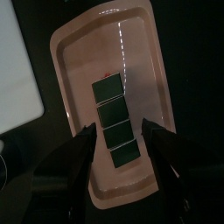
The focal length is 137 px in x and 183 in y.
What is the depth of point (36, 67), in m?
0.20
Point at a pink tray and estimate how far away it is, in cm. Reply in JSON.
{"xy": [75, 53], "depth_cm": 19.8}
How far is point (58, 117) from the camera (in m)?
0.21
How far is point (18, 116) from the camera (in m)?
0.21
